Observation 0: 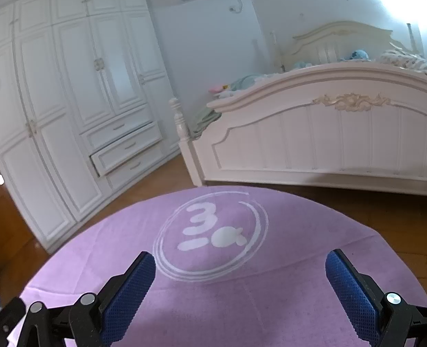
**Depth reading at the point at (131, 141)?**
About 2.14 metres.

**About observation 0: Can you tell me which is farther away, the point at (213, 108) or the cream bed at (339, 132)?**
The point at (213, 108).

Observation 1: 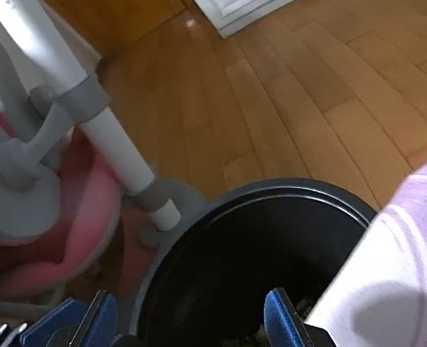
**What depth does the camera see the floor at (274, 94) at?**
About 1.17 metres.

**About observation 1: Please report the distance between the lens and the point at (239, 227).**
About 0.36 metres.

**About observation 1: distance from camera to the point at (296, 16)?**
About 1.46 metres.

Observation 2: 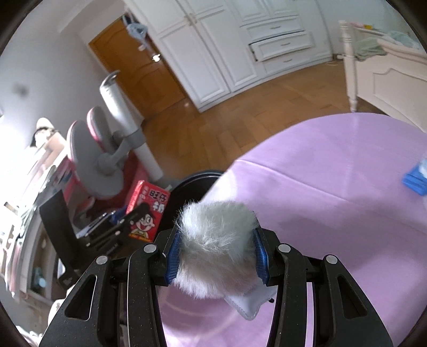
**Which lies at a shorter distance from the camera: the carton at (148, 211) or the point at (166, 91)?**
The carton at (148, 211).

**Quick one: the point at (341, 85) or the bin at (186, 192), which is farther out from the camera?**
The point at (341, 85).

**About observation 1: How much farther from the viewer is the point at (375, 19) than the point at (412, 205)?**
About 1.00 metres.

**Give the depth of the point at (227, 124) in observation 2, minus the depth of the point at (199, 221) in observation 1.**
1.05 metres.

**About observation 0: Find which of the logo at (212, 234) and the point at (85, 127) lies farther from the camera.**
The point at (85, 127).

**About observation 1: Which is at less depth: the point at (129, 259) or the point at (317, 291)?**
The point at (317, 291).

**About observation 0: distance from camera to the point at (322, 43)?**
About 2.04 metres.

